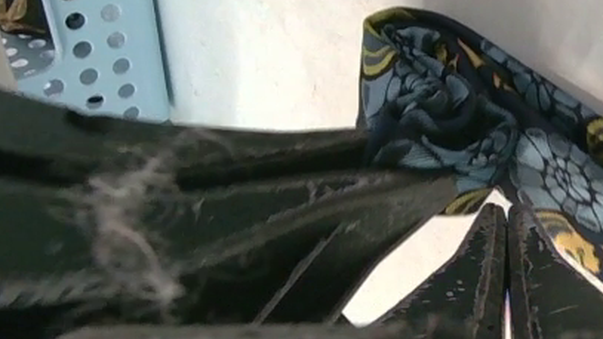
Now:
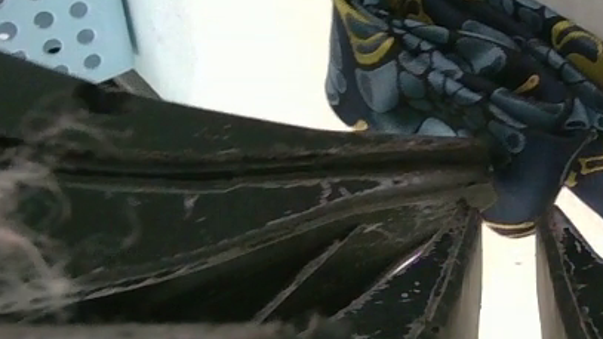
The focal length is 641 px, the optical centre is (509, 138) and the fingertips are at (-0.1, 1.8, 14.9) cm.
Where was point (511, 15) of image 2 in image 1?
[545, 111]
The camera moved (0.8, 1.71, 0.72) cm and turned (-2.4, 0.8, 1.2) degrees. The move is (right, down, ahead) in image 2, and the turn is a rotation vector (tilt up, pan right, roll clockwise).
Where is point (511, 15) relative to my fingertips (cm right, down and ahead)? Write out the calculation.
Match in image 1: (545, 111)
Lens distortion: small
With the camera's turn undone = (545, 111) rotated by (2.4, -0.8, -1.2) degrees = (535, 83)
Disparity in y = 83 − 15 = 68 px
Pixels from centre = 83 − 138 = -55 px
Depth = (focal length × move down − pixels from centre × move ahead) ÷ disparity = (641 × 1.71 − (-55) × 0.72) ÷ 68 = (1096.11 − (-39.6)) ÷ 68 = 1135.71 ÷ 68 = 16.7 cm
Right of the camera = (x − centre x) × depth ÷ focal length = (511 − 509) × 16.7 ÷ 641 = 0.1 cm
Down from the camera = (y − centre y) × depth ÷ focal length = (15 − 138) × 16.7 ÷ 641 = -3.2 cm
From the fingertips = (right, down, depth) − fingertips = (0.1, -3.2, 16.7) − (-0.1, 1.8, 14.9) = (0.2, -5.0, 1.8) cm
Would the fingertips close on that exact spot? no
